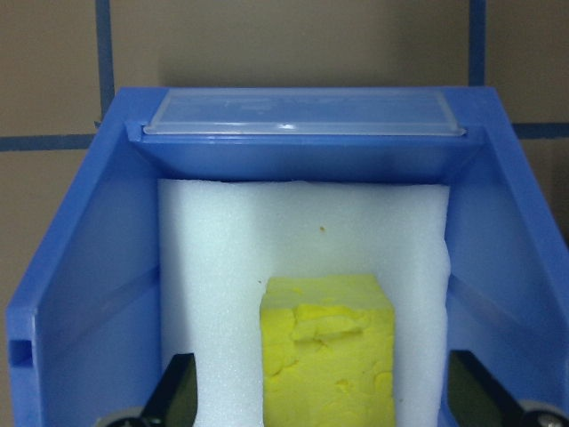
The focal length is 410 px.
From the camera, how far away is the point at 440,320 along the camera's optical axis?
0.802 feet

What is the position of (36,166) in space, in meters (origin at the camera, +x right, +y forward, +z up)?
(-0.171, 0.280, 0.032)

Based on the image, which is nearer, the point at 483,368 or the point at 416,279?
the point at 483,368

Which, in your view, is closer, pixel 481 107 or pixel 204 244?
pixel 481 107

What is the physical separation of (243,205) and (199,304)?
68 millimetres

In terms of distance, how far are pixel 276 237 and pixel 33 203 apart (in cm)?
17.4

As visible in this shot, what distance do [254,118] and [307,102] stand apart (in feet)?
0.095

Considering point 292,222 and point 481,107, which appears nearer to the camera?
point 481,107

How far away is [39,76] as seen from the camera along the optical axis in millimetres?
272

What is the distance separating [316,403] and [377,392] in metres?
0.028

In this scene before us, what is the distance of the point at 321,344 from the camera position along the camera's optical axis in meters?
0.184

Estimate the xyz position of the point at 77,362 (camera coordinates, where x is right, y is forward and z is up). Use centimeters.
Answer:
(-8.7, 17.0, -6.1)

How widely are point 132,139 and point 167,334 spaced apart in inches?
4.85

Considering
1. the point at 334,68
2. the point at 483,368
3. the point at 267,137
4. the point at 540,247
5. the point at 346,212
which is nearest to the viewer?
the point at 483,368

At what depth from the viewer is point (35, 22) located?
0.881 feet

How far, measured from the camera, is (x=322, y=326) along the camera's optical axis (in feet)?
0.602

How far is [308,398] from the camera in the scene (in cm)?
18.7

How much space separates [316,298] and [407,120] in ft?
0.316

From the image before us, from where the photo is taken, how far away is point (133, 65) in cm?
26.7

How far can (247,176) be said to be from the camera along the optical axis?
0.239 m

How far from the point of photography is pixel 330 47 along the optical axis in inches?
10.19

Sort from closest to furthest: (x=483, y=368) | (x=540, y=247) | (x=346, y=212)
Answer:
(x=483, y=368), (x=540, y=247), (x=346, y=212)

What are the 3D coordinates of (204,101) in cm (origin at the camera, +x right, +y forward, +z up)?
(-4.3, 21.4, 5.8)
